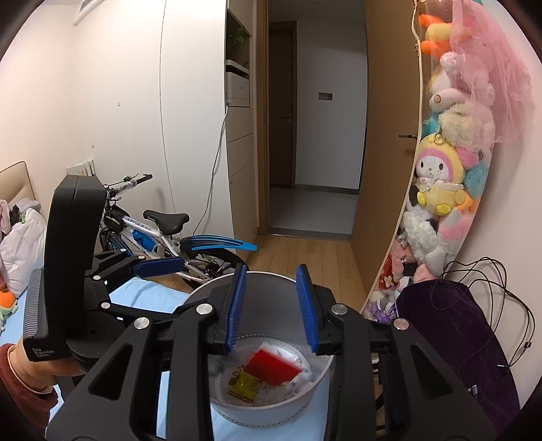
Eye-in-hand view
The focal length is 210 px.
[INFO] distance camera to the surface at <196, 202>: 1179 mm
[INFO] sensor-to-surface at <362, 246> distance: 1398 mm
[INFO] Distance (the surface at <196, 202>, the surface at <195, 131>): 414 mm
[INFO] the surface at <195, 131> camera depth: 977 mm
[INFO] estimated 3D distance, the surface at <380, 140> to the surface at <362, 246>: 746 mm
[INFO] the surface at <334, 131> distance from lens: 2421 mm
